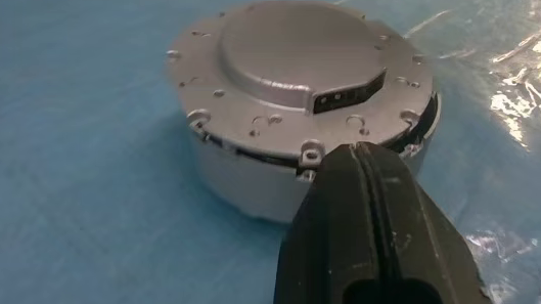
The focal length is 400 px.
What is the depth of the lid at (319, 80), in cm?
13.0
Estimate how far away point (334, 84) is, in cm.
12.0
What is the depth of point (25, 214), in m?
0.132
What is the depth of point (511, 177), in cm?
16.3
